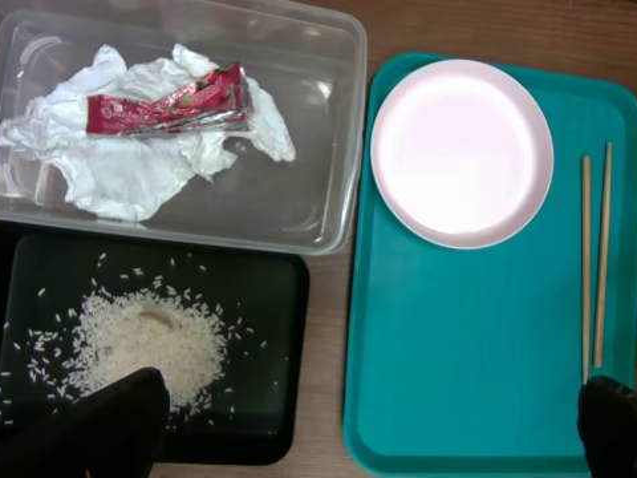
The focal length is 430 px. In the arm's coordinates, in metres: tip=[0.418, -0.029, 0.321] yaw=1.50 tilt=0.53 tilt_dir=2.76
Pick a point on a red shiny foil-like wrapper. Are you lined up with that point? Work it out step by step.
Red shiny foil-like wrapper: pixel (210, 105)
Spot straight below the gripper: (315, 290)
Offset right in the image ≈ -0.093 m
Offset up in the image ≈ 0.159 m
Image right, in the arm's axes = (cos(yaw), sin(yaw)) = (cos(1.50), sin(1.50)) = (0.071, 0.997)
Image up, in the arm's axes = (-sin(yaw), cos(yaw)) = (-0.997, 0.071)
Move = offset right · image right + offset up · image up = -0.093 · (0.071, 0.997) + 0.159 · (-0.997, 0.071) = (-0.165, -0.081) m
New position = tip + move = (0.418, -0.029) + (-0.165, -0.081) = (0.253, -0.110) m
Length of the move = √((-0.165)² + (-0.081)²) = 0.184 m
Lined up (within 0.02 m)? 0.184 ≥ 0.02, so no
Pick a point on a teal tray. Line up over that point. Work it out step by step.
Teal tray: pixel (463, 384)
Spot straight below the gripper: (315, 290)
Offset right in the image ≈ 0.151 m
Offset up in the image ≈ -0.094 m
Image right, in the arm's axes = (cos(yaw), sin(yaw)) = (cos(1.50), sin(1.50)) = (0.071, 0.997)
Image up, in the arm's axes = (-sin(yaw), cos(yaw)) = (-0.997, 0.071)
Move = offset right · image right + offset up · image up = 0.151 · (0.071, 0.997) + (-0.094) · (-0.997, 0.071) = (0.104, 0.144) m
New position = tip + move = (0.418, -0.029) + (0.104, 0.144) = (0.522, 0.115) m
Length of the move = √(0.104² + 0.144²) = 0.178 m
Lined up already (within 0.02 m)? 0.178 ≥ 0.02, so no
